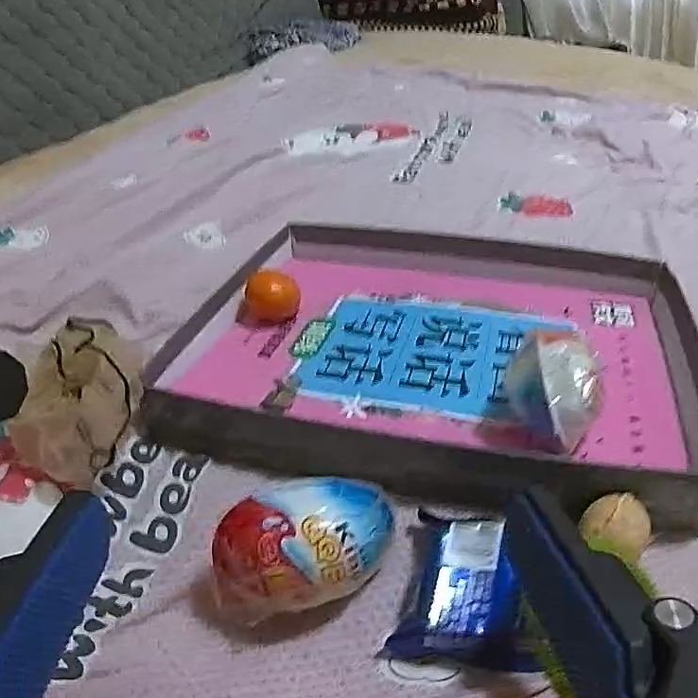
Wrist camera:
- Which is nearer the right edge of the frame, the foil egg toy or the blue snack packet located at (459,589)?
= the blue snack packet
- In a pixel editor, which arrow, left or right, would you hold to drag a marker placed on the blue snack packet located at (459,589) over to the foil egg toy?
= left
